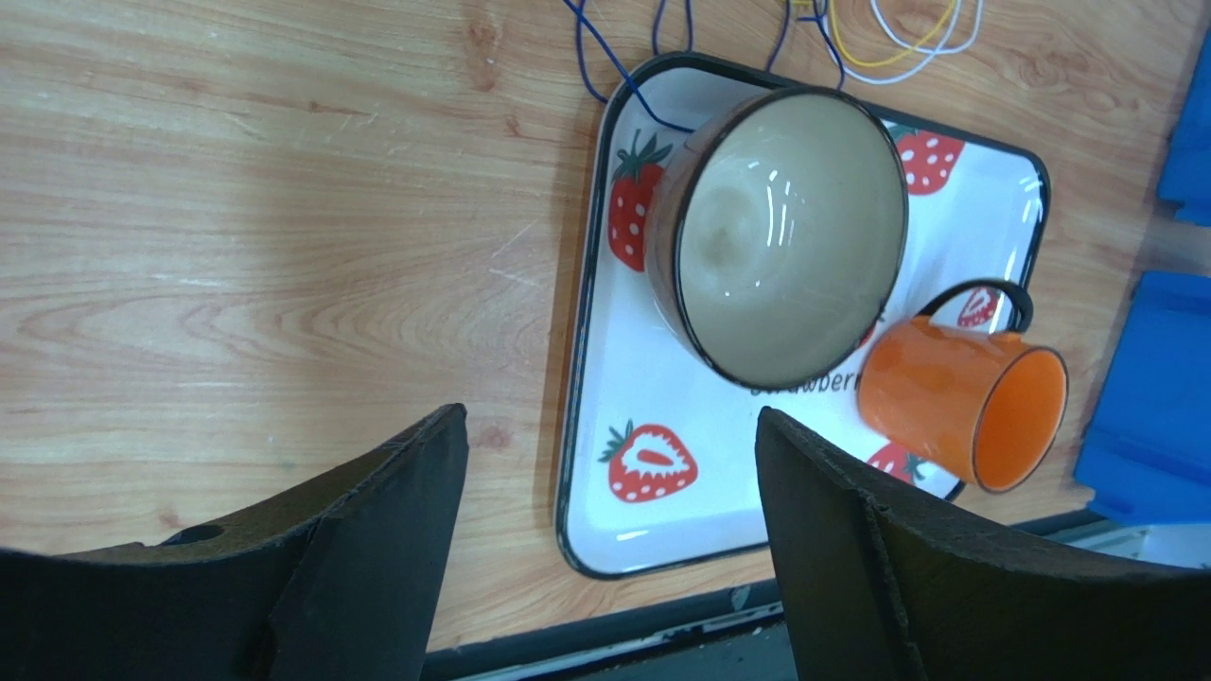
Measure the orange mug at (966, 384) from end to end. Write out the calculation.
Physical size: about 11.2 cm
Edges: (927, 458), (1020, 286)
Size in the image = sqrt((1020 - 927)^2 + (458 - 286)^2) = 196 px
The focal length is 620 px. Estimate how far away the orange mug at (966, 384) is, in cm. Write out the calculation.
Depth = focal length * physical size / size in the image = 620 * 11.2 / 196 = 35.4 cm
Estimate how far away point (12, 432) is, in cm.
20.8
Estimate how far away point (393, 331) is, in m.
0.259
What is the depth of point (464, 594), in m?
0.309
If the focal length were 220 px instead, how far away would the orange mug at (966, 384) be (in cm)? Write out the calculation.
Depth = focal length * physical size / size in the image = 220 * 11.2 / 196 = 12.6 cm
